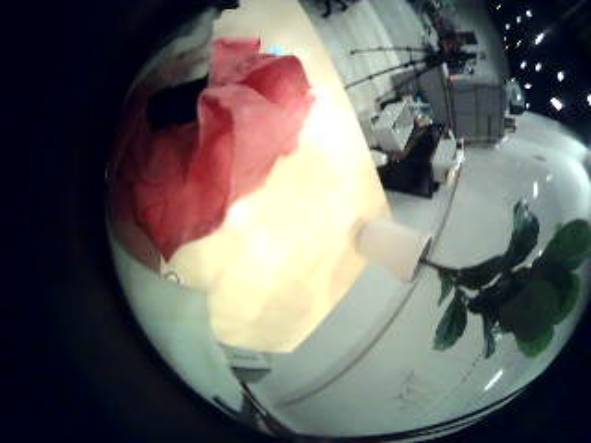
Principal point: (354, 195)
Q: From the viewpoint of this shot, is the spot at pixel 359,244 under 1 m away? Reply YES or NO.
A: YES.
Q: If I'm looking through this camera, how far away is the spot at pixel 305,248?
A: 0.321 m.
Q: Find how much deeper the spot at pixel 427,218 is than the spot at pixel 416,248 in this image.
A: 0.740 m.
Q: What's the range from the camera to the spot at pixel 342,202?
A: 0.380 m.
